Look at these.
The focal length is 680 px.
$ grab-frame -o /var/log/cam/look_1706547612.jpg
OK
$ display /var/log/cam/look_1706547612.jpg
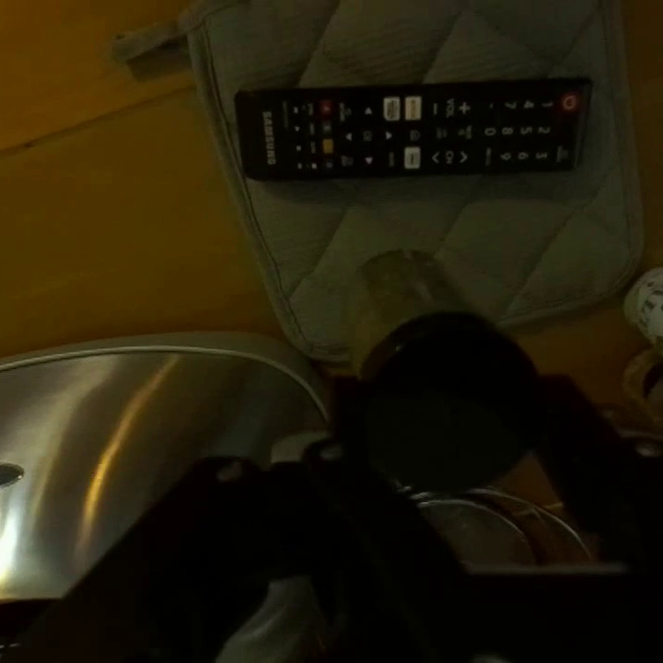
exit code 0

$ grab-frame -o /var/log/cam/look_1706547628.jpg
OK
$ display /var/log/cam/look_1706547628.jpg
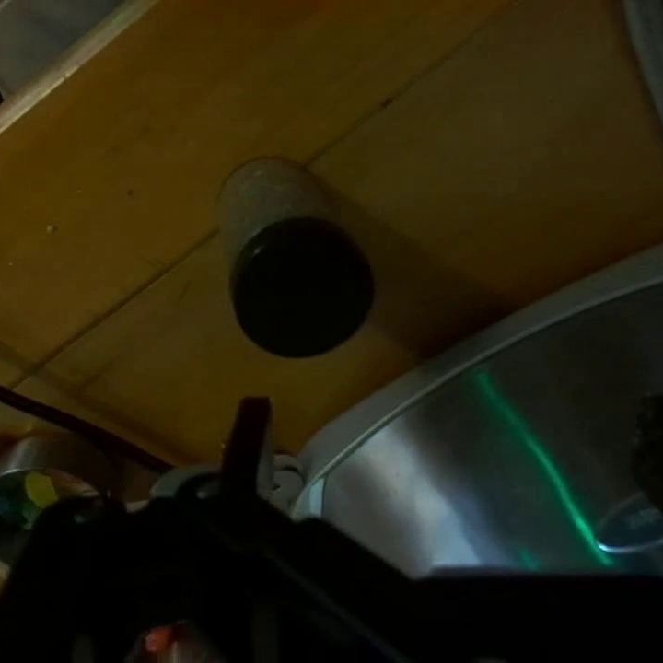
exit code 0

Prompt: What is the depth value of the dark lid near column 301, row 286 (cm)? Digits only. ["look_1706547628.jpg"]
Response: 20.8

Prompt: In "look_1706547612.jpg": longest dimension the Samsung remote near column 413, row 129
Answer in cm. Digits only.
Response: 17.1

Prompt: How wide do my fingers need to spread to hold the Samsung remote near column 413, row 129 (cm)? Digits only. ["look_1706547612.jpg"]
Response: 4.2

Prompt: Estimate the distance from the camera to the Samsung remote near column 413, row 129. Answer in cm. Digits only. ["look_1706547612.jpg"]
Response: 33.1

